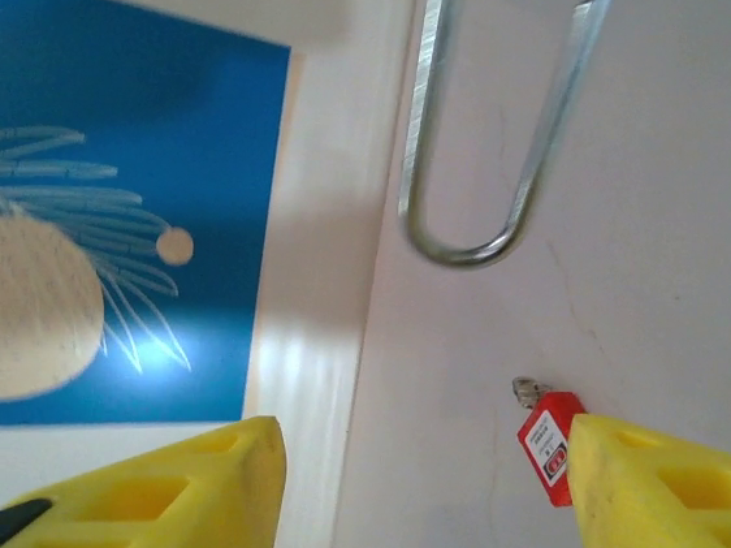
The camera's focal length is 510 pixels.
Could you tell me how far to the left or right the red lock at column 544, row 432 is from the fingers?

2.6 in to the right

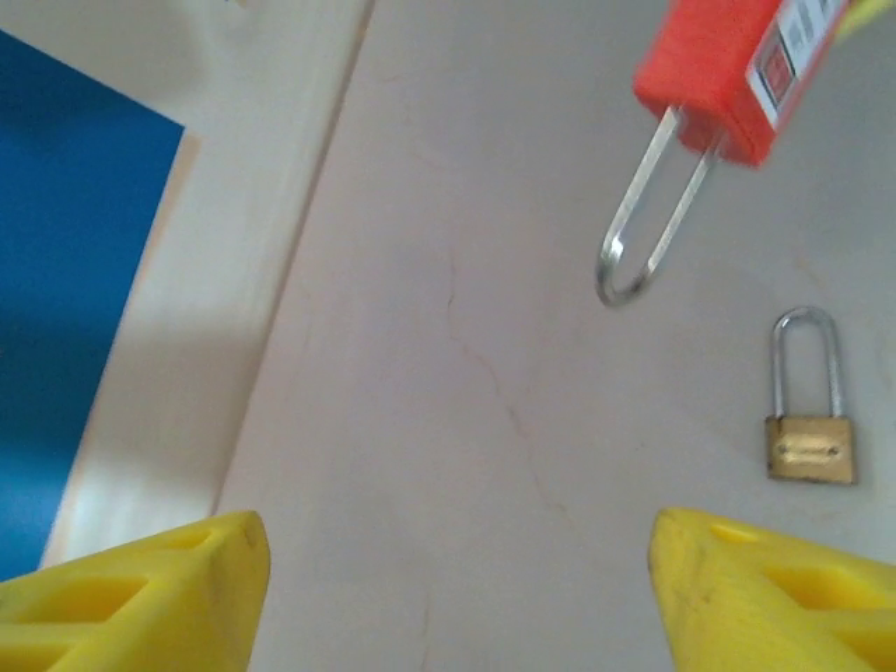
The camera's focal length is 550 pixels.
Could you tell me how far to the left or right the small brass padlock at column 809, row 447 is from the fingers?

5.5 in to the right

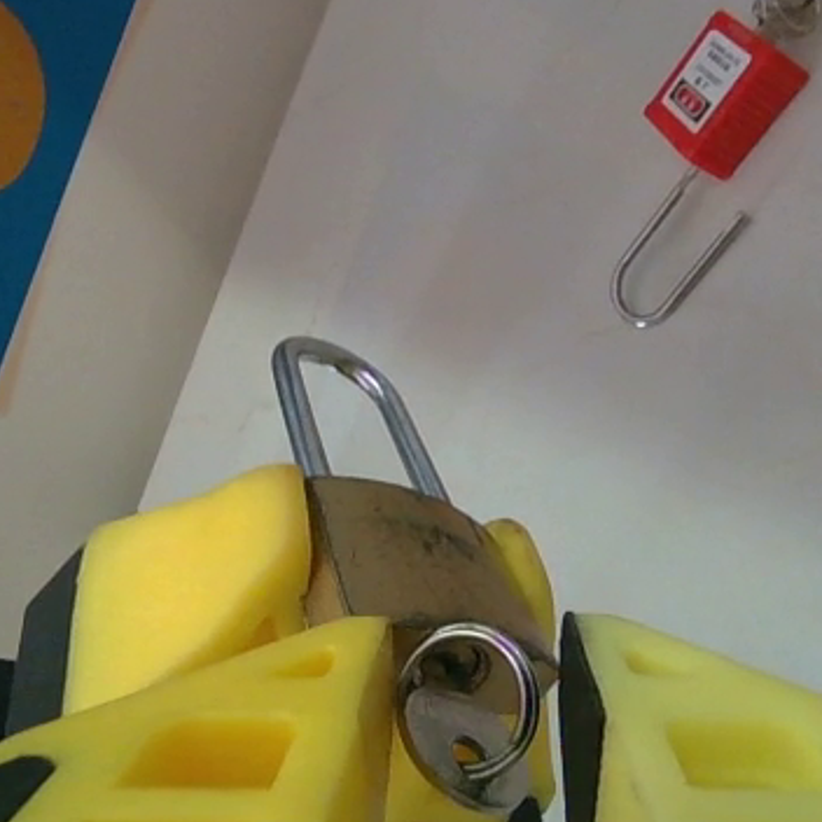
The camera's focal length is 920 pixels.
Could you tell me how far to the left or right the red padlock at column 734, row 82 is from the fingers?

3.3 in to the right

